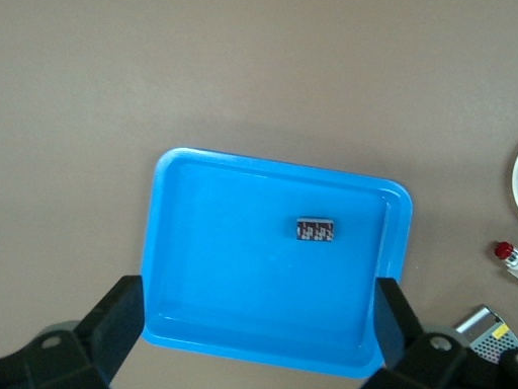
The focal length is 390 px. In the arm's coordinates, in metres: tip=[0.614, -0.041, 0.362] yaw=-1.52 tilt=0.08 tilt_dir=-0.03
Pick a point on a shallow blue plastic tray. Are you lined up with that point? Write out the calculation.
Shallow blue plastic tray: at (236, 289)
Spot straight below the gripper: (274, 196)
Gap right in the picture ≈ -0.055 m
Gap up in the picture ≈ -0.126 m
Picture right, in the arm's axes = (cos(yaw), sin(yaw)) = (cos(-1.52), sin(-1.52)) = (0.051, -0.999)
Picture up, in the arm's axes = (-sin(yaw), cos(yaw)) = (0.999, 0.051)
Move = gap right * picture right + gap up * picture up = -0.055 * (0.051, -0.999) + (-0.126) * (0.999, 0.051) = (-0.129, 0.049) m
New position = tip + move = (0.614, -0.041) + (-0.129, 0.049) = (0.485, 0.008) m
Length of the move = sqrt((-0.129)^2 + 0.049^2) = 0.138 m
Lined up (within 0.02 m)? 0.138 >= 0.02, so no
